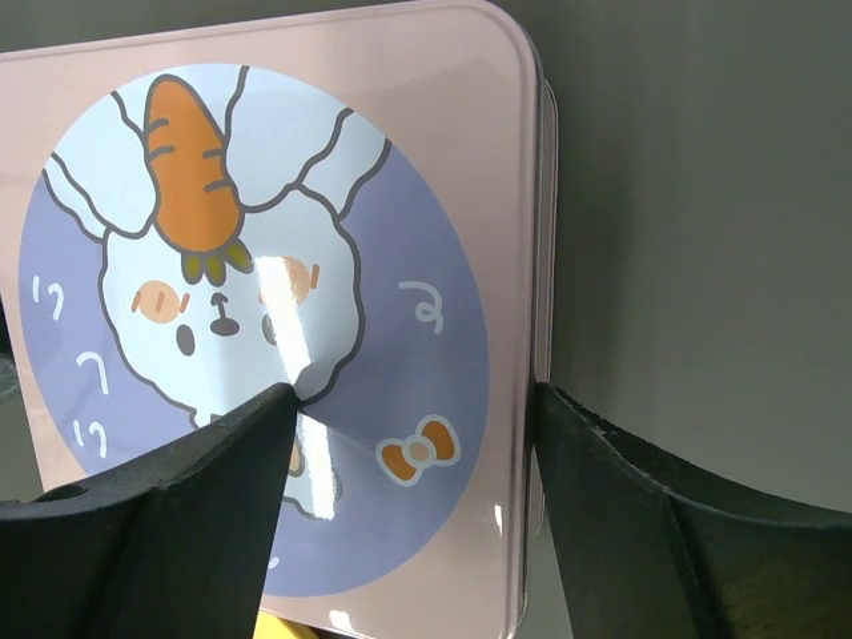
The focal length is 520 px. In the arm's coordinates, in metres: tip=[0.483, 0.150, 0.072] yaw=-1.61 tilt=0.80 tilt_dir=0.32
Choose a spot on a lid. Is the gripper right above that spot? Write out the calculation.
Lid: at (406, 446)
Spot straight below the gripper: (412, 394)
Error right in the image ≈ 0.002 m
Error up in the image ≈ -0.011 m
Image right, in the arm's axes = (cos(yaw), sin(yaw)) = (cos(-1.61), sin(-1.61)) = (-0.039, -0.999)
Image up, in the arm's axes = (-sin(yaw), cos(yaw)) = (0.999, -0.039)
Move = error right × image right + error up × image up = 0.002 × (-0.039, -0.999) + (-0.011) × (0.999, -0.039) = (-0.011, -0.002) m
Target = tip + move = (0.483, 0.150) + (-0.011, -0.002) = (0.472, 0.148) m
Length of the move = √((-0.011)² + (-0.002)²) = 0.011 m
Lined up (within 0.02 m)? 0.011 < 0.02, so yes
